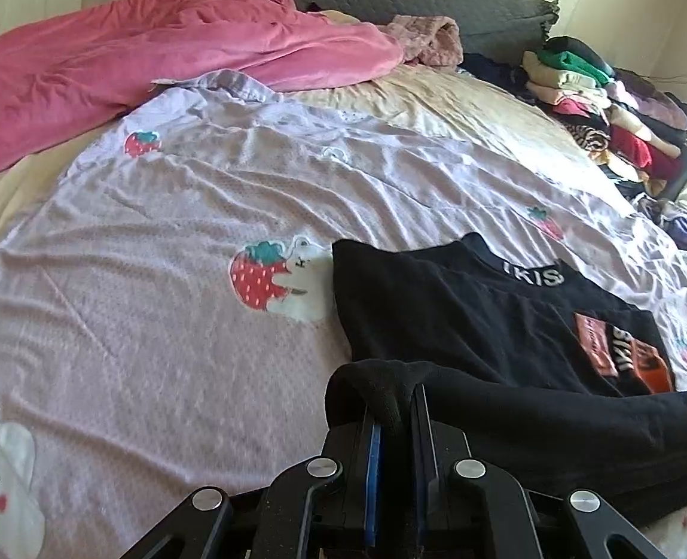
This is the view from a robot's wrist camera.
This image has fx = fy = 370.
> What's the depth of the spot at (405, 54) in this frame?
Approximately 1285 mm
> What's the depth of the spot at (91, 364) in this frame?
Approximately 205 mm
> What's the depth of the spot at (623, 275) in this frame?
Approximately 432 mm
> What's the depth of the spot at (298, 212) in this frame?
Approximately 352 mm
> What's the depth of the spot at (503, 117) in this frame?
Approximately 1022 mm
